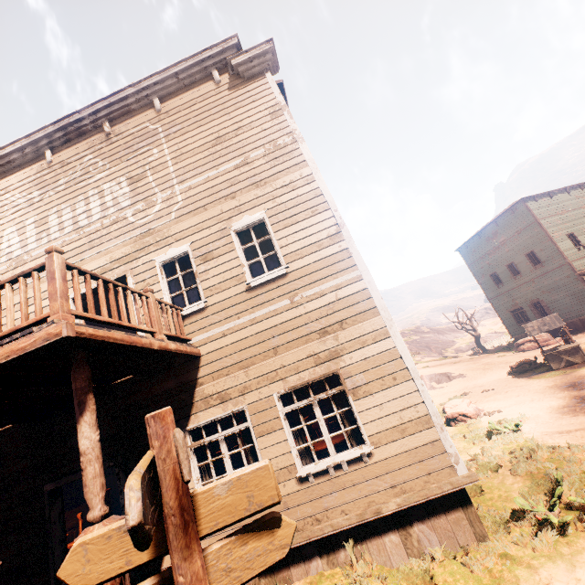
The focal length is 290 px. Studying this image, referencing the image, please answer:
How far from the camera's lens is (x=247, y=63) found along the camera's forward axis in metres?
8.18

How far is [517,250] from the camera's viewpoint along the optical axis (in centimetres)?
2561

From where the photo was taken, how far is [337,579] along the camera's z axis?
469 centimetres

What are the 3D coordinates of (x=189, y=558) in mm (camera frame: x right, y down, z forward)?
(-600, 1550, 1707)

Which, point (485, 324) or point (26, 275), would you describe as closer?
point (26, 275)

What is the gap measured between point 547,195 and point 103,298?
33.0 meters

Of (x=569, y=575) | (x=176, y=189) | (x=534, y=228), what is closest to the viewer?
(x=569, y=575)

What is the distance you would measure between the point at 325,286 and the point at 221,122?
5549 millimetres

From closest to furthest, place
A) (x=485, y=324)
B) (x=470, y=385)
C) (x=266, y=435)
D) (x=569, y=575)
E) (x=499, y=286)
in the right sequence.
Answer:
(x=569, y=575) < (x=266, y=435) < (x=470, y=385) < (x=499, y=286) < (x=485, y=324)

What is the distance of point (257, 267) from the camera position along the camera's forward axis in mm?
13320

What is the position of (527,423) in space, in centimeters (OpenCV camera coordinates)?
(717, 399, 891)

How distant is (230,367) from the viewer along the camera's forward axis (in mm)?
6148

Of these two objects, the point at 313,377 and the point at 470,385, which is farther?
the point at 470,385

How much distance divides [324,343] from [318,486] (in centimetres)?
256

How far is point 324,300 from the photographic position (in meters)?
6.17

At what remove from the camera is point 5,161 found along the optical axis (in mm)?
8914

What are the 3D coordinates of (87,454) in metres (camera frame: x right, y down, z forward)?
(-2.37, 1.87, 3.38)

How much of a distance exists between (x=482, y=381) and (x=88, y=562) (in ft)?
69.1

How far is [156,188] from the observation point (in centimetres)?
782

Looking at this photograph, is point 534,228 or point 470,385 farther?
point 534,228

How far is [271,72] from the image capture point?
8.41 metres

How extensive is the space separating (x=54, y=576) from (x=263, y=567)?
673 cm

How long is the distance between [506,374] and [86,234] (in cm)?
2150
